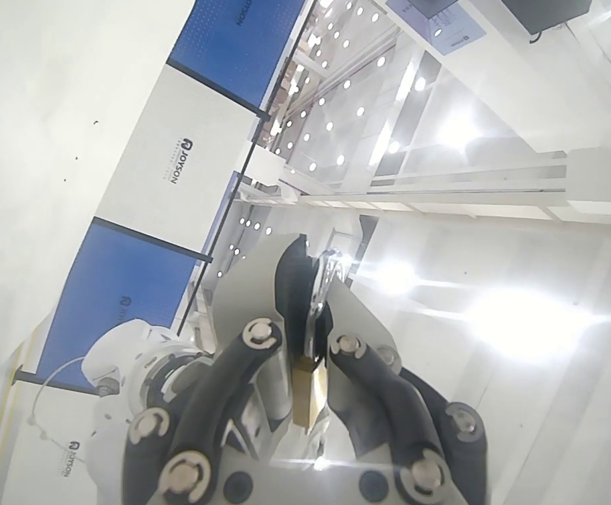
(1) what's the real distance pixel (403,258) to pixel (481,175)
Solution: 2.10 metres
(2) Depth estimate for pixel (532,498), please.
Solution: 3.66 metres
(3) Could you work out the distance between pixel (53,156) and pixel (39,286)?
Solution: 0.22 metres
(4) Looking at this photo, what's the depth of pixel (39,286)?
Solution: 0.42 metres
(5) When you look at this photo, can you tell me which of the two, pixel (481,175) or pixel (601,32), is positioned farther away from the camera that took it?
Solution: Pixel (481,175)
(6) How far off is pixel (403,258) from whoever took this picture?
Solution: 6.47 metres
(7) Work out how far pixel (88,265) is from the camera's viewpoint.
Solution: 2.73 metres
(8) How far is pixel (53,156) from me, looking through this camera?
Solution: 0.29 metres
